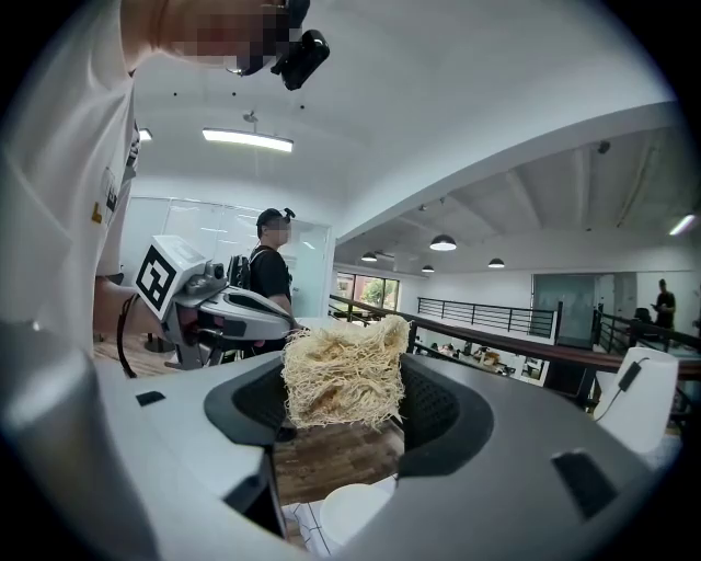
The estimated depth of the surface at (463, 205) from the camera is 3.60m.
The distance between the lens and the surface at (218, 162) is 2.39m.
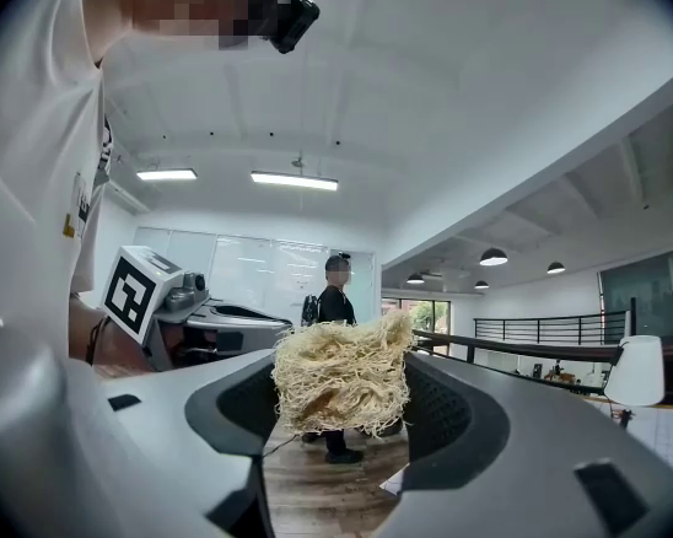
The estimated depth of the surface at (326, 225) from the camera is 3.80m.
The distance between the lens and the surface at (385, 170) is 3.03m.
